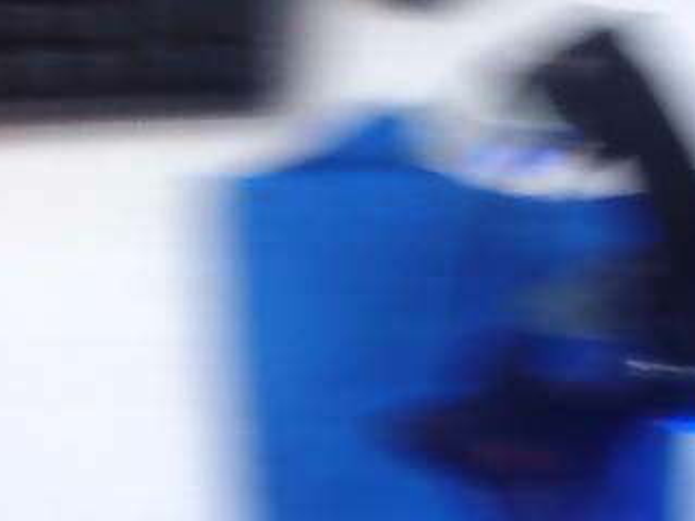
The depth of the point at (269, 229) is 0.40 m.
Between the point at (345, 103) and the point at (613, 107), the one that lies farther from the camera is the point at (345, 103).
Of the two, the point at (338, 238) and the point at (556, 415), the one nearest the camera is the point at (556, 415).
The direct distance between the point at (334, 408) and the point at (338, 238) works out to 0.07 m.
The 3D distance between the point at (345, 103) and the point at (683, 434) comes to 0.20 m.
